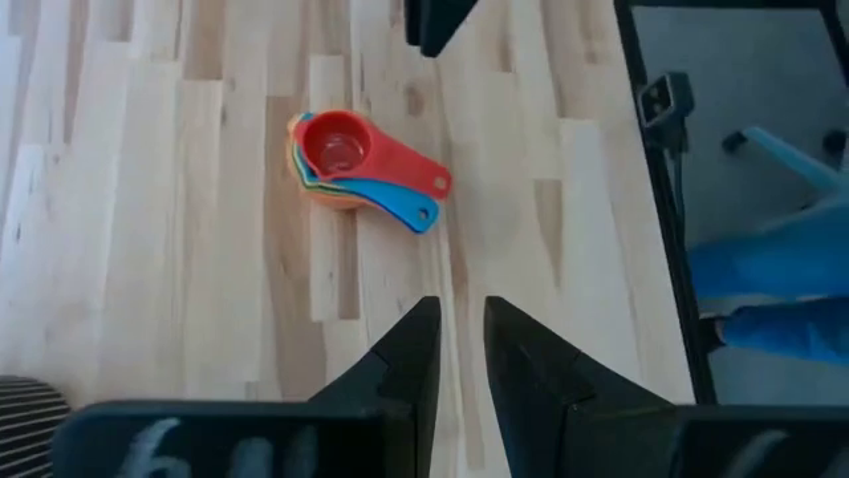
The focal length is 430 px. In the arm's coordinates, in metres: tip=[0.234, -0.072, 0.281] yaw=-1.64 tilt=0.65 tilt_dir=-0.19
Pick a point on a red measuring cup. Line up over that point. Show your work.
Red measuring cup: pixel (352, 152)
Where the gripper would land: (408, 356)
Error right in the image ≈ -0.056 m
Error up in the image ≈ 0.174 m
Image right, in the arm's axes = (cos(yaw), sin(yaw)) = (cos(-1.64), sin(-1.64)) = (-0.069, -0.998)
Image up, in the arm's axes = (-sin(yaw), cos(yaw)) = (0.998, -0.069)
Move = error right * image right + error up * image up = -0.056 * (-0.069, -0.998) + 0.174 * (0.998, -0.069) = (0.178, 0.044) m
Goal = tip + move = (0.234, -0.072) + (0.178, 0.044) = (0.412, -0.028) m
Distance to move = sqrt(0.178^2 + 0.044^2) = 0.183 m
Lined up already (within 0.02 m)? 0.183 >= 0.02, so no
